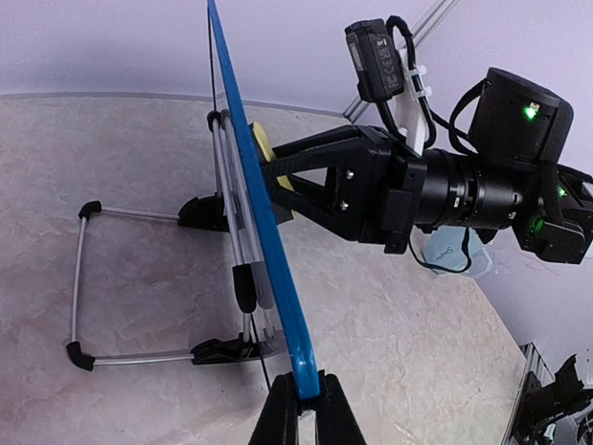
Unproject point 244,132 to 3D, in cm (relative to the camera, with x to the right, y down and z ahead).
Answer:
(-1.9, -3.2, 11.8)

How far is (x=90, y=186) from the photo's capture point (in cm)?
29.5

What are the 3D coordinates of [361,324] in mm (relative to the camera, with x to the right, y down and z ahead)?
(77, 121, 384)

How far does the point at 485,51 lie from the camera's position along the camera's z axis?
603 mm

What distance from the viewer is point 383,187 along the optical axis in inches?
7.72

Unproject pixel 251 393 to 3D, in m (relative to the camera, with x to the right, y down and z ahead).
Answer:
(-0.038, 0.145, 0.260)

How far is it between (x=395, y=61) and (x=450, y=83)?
24.18 inches

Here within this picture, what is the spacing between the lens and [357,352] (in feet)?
1.156

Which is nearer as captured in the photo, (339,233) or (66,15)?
(339,233)

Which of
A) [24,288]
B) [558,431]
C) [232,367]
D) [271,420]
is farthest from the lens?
[558,431]

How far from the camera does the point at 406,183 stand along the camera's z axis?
18.5cm

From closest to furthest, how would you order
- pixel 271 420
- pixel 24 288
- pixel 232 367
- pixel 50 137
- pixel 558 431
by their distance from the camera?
1. pixel 271 420
2. pixel 24 288
3. pixel 232 367
4. pixel 50 137
5. pixel 558 431

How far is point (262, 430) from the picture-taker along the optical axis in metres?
0.065

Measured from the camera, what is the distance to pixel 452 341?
461 mm

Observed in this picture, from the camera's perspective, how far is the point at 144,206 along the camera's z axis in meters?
0.320

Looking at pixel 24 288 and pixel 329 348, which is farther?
pixel 329 348

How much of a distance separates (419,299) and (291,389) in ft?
1.471

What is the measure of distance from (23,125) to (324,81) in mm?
584

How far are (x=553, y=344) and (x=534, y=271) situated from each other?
0.190 meters

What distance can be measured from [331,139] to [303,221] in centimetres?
21.9

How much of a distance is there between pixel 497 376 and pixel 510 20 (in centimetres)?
72.4

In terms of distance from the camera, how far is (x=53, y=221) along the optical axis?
0.821ft

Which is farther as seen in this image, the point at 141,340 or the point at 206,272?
the point at 206,272
